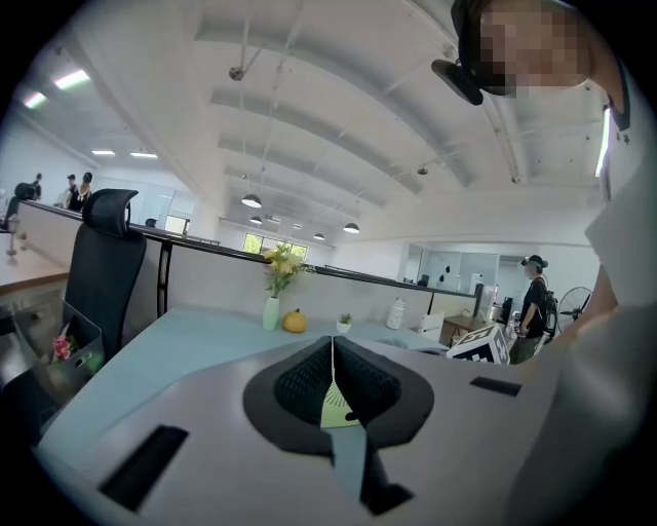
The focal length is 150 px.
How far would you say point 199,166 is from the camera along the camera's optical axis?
100.96 inches

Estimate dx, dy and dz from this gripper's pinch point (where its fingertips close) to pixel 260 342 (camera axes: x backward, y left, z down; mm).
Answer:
(-315, 224, 201)

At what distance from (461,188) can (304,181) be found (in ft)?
14.296

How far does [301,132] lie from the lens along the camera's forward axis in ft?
8.789

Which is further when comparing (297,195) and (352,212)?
(352,212)

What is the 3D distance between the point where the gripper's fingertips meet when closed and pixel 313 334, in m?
0.527

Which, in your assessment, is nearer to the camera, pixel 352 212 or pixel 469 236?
pixel 469 236

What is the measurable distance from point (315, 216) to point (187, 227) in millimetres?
4445

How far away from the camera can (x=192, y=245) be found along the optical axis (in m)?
0.503

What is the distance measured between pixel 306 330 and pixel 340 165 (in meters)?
4.172

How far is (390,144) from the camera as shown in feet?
8.703

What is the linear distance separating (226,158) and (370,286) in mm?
5077

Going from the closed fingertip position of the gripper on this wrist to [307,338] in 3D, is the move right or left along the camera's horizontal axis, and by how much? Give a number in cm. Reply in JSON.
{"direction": "left", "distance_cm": 9.0}

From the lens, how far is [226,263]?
1.829 feet

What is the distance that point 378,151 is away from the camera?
300.2 cm

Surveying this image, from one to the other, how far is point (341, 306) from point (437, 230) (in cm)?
412.5

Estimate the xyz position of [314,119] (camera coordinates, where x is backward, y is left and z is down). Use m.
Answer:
(-2.413, 0.300, -2.787)

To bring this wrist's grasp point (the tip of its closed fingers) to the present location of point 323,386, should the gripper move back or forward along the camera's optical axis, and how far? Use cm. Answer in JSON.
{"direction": "back", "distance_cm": 2.6}

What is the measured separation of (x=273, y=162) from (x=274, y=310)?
169.86 inches

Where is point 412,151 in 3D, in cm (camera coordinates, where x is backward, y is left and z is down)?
(-264.4, -173.9, -231.7)

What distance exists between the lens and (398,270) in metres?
4.692

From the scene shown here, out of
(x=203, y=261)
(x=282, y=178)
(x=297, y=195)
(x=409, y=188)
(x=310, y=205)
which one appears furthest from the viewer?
(x=310, y=205)

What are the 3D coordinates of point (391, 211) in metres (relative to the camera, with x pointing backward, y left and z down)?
(-5.019, -2.140, -1.731)

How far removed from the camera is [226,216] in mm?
4929

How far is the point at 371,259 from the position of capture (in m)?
5.539

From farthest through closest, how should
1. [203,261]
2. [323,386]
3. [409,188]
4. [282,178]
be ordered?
[282,178]
[409,188]
[203,261]
[323,386]

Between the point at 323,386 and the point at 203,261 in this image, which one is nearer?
the point at 323,386
